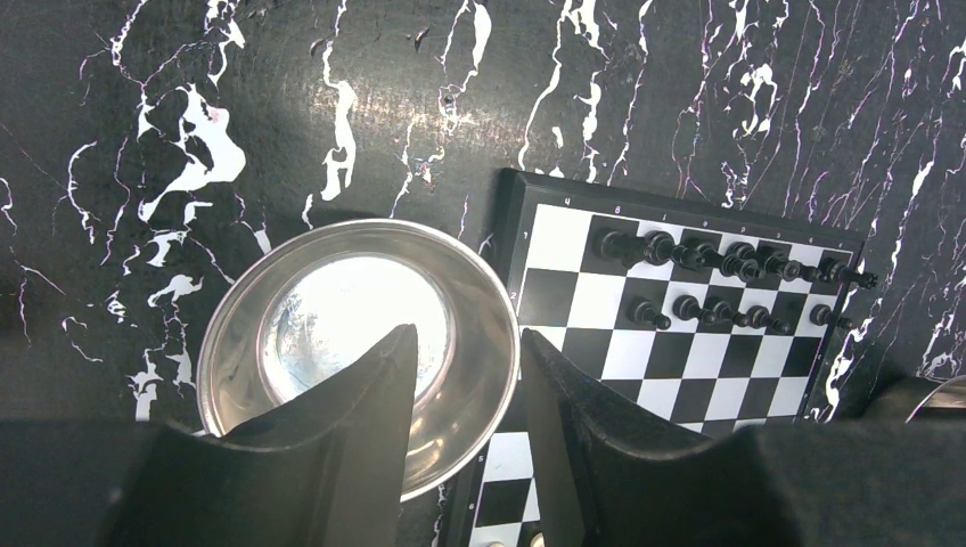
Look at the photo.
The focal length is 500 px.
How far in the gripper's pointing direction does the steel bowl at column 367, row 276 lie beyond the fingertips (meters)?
approximately 0.071 meters

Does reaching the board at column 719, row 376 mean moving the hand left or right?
right

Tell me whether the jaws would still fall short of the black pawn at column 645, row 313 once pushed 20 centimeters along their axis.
no

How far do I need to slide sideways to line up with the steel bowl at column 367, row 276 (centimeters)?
left by 5.0 centimeters

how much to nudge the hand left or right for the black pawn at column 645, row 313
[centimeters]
right by 10.1 centimeters

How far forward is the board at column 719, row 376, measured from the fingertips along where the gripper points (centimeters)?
approximately 7.8 centimeters

